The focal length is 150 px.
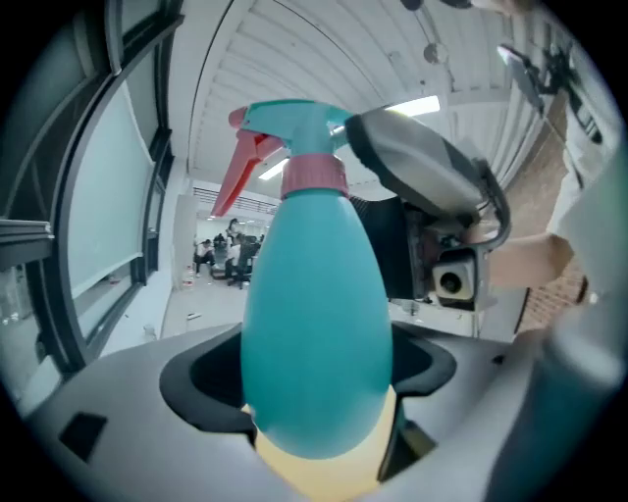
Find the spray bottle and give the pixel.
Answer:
(315, 333)

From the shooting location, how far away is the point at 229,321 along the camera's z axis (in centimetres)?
181.1

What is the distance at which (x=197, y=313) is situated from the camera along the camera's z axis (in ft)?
5.843

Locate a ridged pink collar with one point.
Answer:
[315, 176]

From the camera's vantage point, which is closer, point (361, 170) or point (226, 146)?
point (226, 146)

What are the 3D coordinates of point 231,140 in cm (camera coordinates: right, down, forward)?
(-155.0, -207.9, 219.7)

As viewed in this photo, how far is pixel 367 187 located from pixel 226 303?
4143 mm

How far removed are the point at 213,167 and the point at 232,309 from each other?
349.5cm

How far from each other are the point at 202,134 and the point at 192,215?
154.7cm

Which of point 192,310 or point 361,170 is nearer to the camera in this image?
point 192,310

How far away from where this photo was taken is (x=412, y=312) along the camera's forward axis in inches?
93.15

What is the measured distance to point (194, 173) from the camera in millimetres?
3129

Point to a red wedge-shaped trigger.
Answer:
(239,175)

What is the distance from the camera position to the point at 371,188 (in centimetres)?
357.8

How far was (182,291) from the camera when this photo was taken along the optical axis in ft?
7.449

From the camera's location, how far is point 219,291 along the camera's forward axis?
2728mm

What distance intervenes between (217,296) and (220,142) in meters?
2.991

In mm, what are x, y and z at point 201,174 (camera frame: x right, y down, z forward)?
(-3078, -2122, 3242)

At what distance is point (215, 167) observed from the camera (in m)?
3.111

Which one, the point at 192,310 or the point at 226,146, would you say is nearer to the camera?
the point at 192,310
